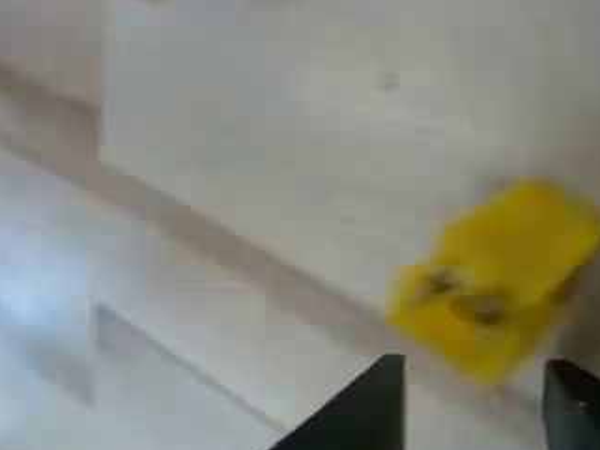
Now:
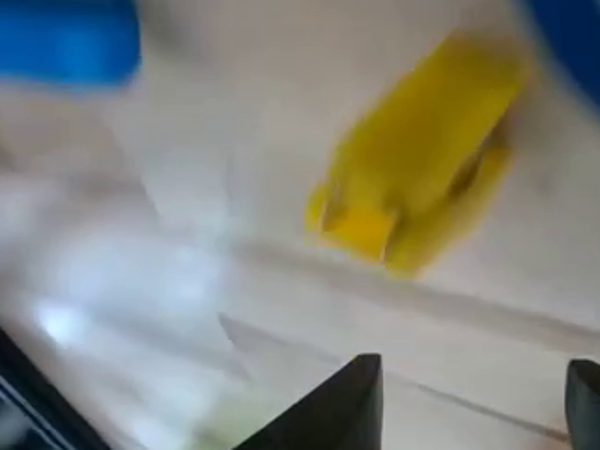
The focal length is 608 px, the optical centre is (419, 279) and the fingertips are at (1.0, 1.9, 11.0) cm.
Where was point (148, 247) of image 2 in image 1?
[54, 196]
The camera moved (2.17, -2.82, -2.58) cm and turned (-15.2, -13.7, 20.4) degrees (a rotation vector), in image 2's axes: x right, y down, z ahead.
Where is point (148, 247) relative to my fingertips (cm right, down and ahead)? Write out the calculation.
In image 1: (54, 196)
Lens distortion: small
Without the rotation = (54, 196) rotated by (15.2, 13.7, -20.4) degrees = (184, 147)
Parallax in y = 147 − 247 = -100 px
Pixels from centre = 147 − 279 = -132 px
Depth = (focal length × move down − pixels from centre × move ahead) / parallax = (608 × (-2.82) − (-132) × (-2.58)) / (-100) = (-1714.56 − 340.56) / (-100) = -2055.12 / (-100) = 20.6 cm
Right of the camera = (x − centre x) × depth / focal length = (148 − 419) × 20.6 / 608 = -9.2 cm
Down from the camera = (y − centre y) × depth / focal length = (247 − 279) × 20.6 / 608 = -1.1 cm
From the fingertips = (right, down, depth) − fingertips = (-9.2, -1.1, 20.6) − (1.0, 1.9, 11.0) = (-10.2, -3.0, 9.6) cm
Between the fingers? no
